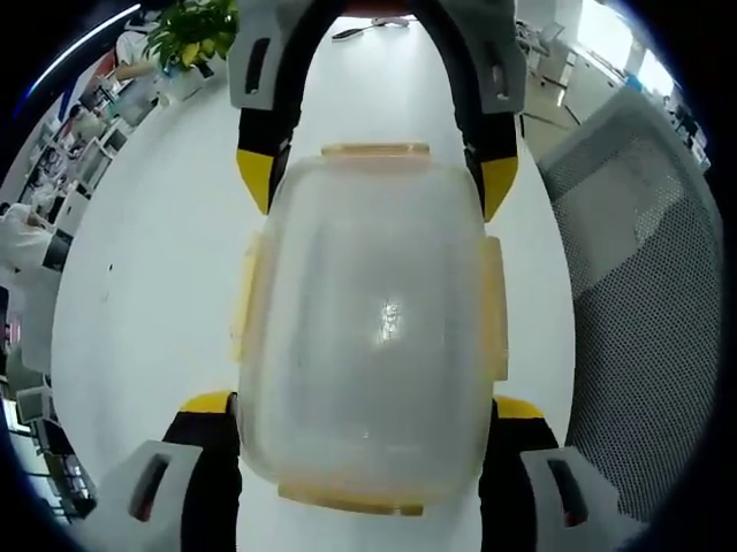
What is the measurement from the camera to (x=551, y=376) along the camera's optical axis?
0.452 ft

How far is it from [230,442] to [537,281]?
218 millimetres

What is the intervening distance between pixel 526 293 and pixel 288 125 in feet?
0.627

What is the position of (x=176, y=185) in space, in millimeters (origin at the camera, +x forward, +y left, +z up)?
(254, 276, 144)

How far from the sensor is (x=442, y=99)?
0.245m

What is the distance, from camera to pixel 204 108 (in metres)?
0.343

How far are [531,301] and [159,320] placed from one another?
1.151 ft

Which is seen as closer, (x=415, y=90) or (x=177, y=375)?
(x=177, y=375)

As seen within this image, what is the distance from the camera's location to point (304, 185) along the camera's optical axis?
0.146m

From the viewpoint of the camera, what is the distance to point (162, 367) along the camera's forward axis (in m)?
0.173

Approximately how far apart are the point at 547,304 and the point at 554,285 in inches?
0.75

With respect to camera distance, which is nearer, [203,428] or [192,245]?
[203,428]

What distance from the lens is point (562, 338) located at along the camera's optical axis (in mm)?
145

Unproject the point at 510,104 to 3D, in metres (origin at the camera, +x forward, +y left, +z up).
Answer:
(0.064, -0.058, 0.072)

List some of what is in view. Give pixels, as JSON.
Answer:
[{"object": "food container", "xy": [369, 335]}, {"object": "white table", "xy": [151, 299]}, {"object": "mesh chair", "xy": [645, 288]}]

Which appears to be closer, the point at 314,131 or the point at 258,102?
the point at 258,102

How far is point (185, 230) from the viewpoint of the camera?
220 millimetres

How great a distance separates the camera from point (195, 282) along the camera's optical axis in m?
0.196
